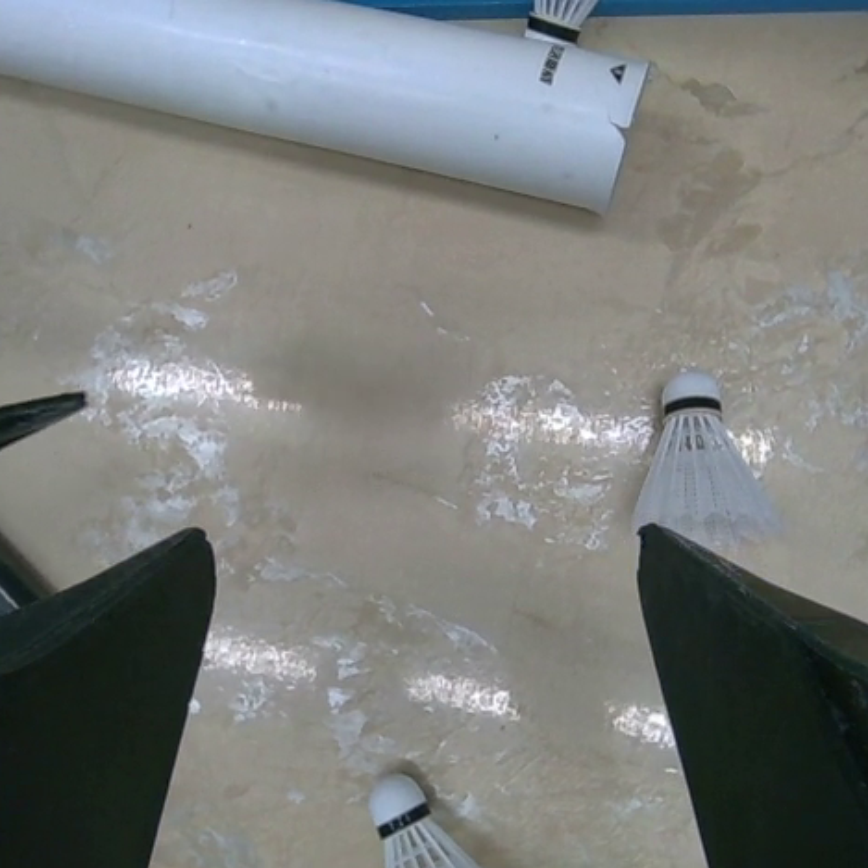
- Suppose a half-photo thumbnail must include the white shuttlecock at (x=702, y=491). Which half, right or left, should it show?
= right
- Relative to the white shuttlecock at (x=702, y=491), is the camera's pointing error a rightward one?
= no
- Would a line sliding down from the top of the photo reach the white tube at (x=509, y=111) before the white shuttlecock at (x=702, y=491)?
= yes
